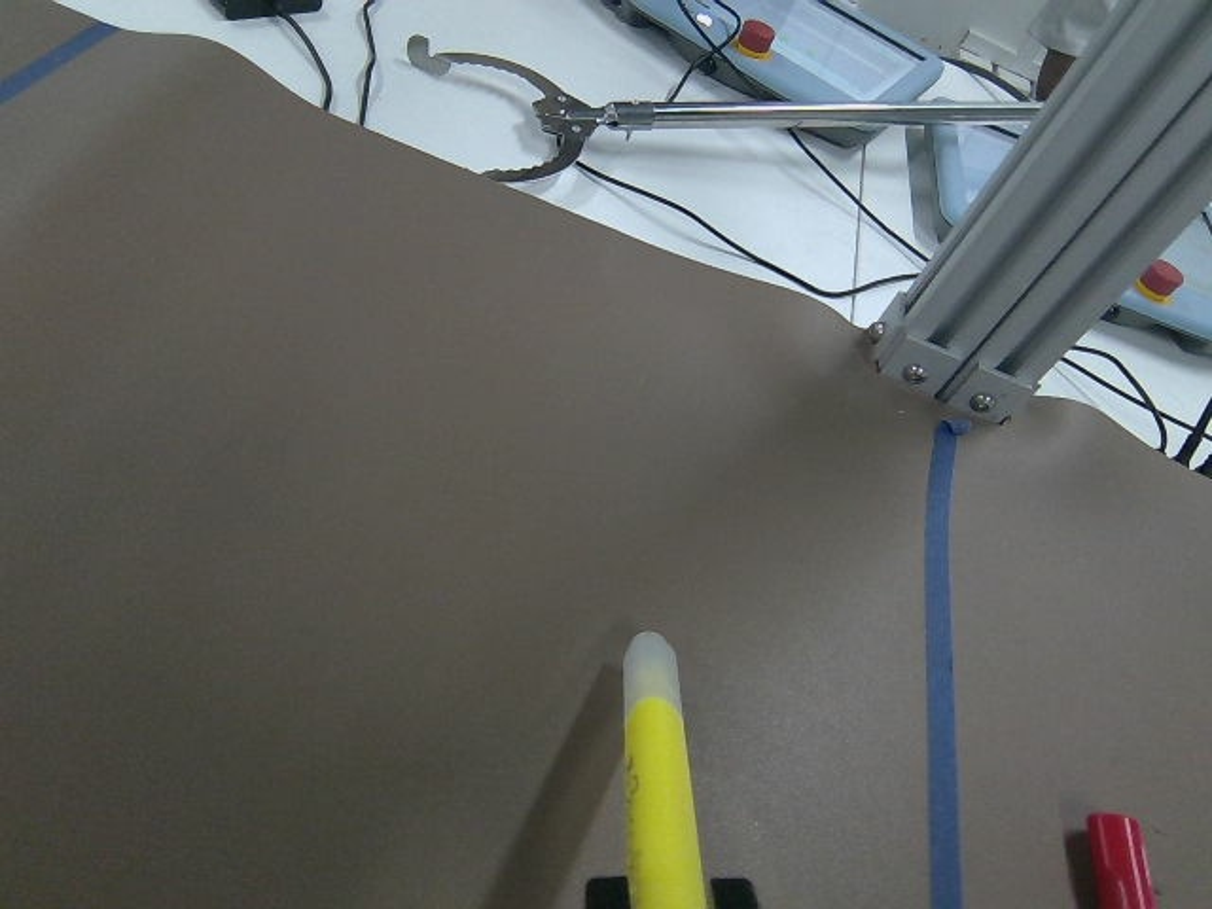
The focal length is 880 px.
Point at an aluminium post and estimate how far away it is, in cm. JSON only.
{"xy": [1033, 226], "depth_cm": 32.6}
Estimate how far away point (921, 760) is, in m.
0.274
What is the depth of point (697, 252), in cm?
60.0
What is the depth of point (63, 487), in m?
0.245
